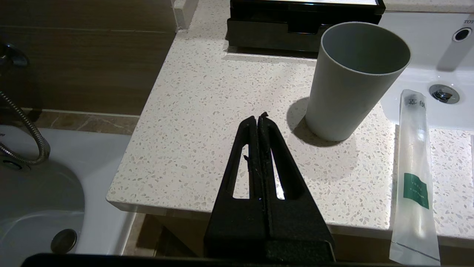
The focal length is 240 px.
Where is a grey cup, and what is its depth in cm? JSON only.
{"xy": [352, 78], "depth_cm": 21.4}
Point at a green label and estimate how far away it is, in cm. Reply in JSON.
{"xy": [414, 174], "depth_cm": 24.3}
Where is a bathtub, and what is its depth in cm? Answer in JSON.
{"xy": [40, 207], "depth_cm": 57.0}
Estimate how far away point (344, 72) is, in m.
0.214
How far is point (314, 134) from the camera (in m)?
0.293
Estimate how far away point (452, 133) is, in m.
0.288
